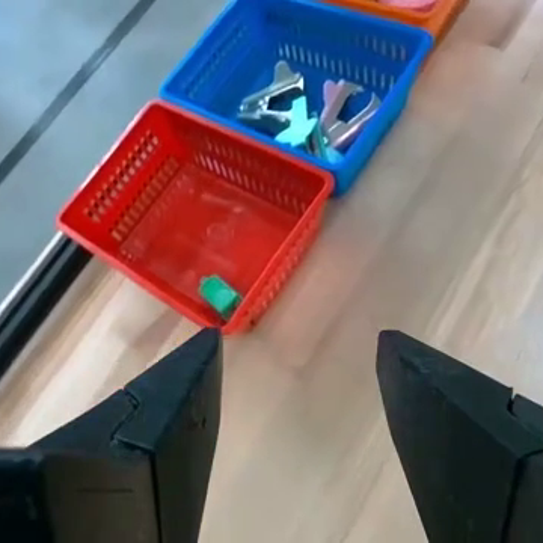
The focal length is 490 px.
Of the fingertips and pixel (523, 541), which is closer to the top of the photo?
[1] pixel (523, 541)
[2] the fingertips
2
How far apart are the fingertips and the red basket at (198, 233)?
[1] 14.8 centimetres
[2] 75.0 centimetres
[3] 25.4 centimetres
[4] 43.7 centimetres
3
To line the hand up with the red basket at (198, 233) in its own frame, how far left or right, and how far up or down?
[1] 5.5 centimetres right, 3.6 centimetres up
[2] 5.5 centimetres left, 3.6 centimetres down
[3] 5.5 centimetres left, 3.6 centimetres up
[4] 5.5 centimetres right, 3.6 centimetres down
2
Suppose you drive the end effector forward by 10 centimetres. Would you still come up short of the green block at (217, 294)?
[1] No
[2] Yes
2
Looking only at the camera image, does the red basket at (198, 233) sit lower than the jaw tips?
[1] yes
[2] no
2
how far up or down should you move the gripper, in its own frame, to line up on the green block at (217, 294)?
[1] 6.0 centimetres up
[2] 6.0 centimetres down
2
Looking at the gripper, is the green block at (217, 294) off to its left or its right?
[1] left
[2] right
1
